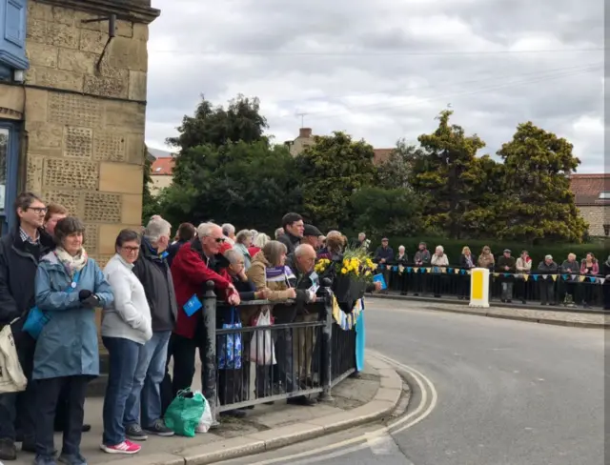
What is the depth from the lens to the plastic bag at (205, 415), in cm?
668.4
